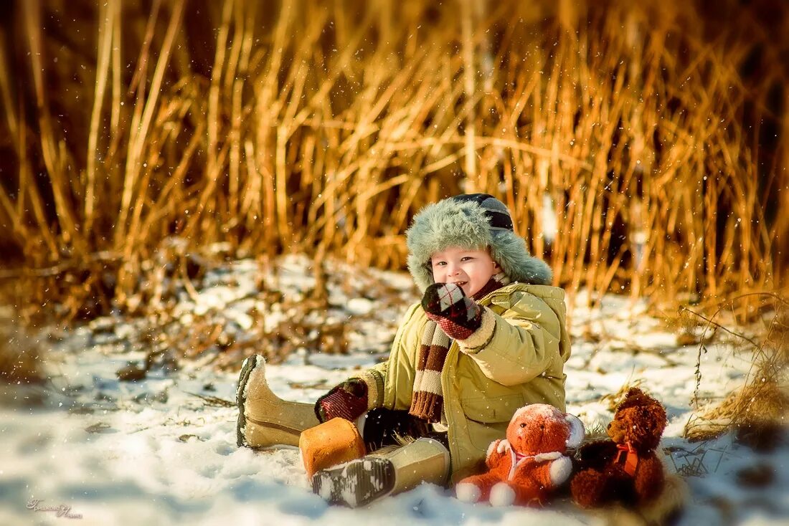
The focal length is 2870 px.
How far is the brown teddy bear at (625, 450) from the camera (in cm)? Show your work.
Endpoints: (632, 387), (632, 507)
Real size ≈ 22.2 cm
Size in pixels = 507 − 387 = 120 px
Depth = focal length × real size ÷ size in pixels = 2870 × 22.2 ÷ 120 = 531.0 cm
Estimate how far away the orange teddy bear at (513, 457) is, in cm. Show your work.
Endpoints: (568, 413), (492, 505)
Real size ≈ 22.2 cm
Size in pixels = √((568 − 492)² + (505 − 413)²) = 119 px
Depth = focal length × real size ÷ size in pixels = 2870 × 22.2 ÷ 119 = 535.4 cm
